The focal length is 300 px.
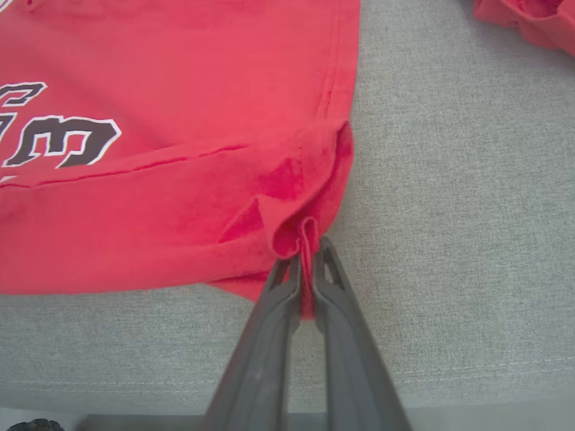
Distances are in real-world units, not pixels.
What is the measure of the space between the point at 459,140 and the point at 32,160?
0.260 m

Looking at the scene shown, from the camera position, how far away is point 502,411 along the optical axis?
0.124 metres

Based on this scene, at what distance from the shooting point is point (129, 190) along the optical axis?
0.158 meters

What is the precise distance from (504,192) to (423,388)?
0.372 feet

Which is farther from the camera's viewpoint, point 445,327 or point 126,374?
point 126,374

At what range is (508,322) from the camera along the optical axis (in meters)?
0.131

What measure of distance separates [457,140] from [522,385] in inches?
5.26

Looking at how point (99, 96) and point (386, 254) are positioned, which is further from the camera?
point (99, 96)

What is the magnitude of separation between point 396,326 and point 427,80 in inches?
5.78

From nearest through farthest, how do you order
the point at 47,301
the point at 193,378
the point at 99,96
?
1. the point at 193,378
2. the point at 47,301
3. the point at 99,96

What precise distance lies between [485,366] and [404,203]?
0.093m

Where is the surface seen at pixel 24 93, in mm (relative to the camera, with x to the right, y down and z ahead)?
(-185, -86, 223)

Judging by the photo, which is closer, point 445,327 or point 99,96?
point 445,327

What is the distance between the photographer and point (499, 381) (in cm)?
12.6

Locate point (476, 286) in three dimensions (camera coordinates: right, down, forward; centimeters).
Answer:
(9.7, 3.6, 13.8)

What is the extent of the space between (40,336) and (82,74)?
16.9cm

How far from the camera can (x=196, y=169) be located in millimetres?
155

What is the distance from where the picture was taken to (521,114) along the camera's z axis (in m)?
0.159

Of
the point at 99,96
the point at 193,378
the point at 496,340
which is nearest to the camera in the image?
the point at 496,340

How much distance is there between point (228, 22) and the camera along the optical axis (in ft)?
0.695

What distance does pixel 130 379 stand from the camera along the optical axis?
159 millimetres

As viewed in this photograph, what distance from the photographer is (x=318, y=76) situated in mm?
185

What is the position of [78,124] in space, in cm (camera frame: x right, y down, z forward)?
(-13.1, -5.7, 19.8)
